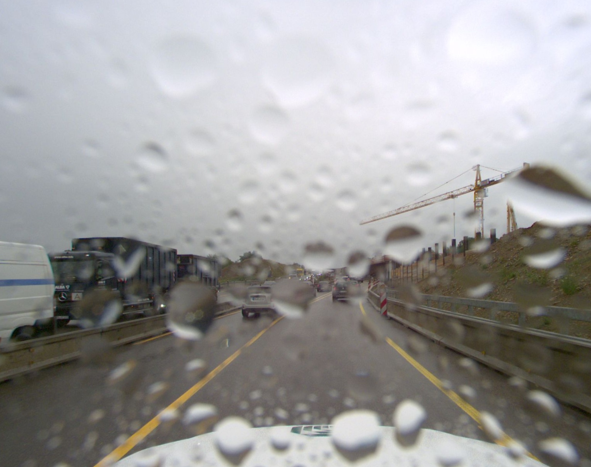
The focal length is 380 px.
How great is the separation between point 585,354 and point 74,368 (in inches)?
341

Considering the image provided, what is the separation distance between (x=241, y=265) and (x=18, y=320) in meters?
10.4

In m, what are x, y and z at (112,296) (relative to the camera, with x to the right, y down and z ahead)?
(-7.67, 2.72, 16.10)

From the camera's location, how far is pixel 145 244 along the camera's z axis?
60.3 ft

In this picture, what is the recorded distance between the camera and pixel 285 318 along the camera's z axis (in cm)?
1712

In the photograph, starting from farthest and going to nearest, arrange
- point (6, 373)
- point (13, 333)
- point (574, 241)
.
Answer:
point (574, 241) → point (13, 333) → point (6, 373)

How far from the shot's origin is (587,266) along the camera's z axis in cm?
1291

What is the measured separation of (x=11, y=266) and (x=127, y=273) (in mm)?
10251

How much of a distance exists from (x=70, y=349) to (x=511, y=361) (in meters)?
8.58

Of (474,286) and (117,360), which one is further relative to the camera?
(474,286)

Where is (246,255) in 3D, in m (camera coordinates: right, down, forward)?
(-2.19, 1.09, 17.47)

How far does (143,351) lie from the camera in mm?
8867

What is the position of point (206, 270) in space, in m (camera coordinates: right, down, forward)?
(-6.85, 2.95, 29.65)

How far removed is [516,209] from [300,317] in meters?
56.8

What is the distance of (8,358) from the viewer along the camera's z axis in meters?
6.44

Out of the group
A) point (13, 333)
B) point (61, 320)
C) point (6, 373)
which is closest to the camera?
point (6, 373)

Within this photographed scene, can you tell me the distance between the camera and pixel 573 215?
67.6ft

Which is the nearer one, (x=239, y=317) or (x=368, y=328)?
(x=368, y=328)

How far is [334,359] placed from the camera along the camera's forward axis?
23.9ft

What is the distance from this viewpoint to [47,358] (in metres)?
7.29

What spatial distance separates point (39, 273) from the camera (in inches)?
329

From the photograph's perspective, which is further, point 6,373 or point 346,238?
point 346,238

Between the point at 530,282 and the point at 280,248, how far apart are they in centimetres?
2591
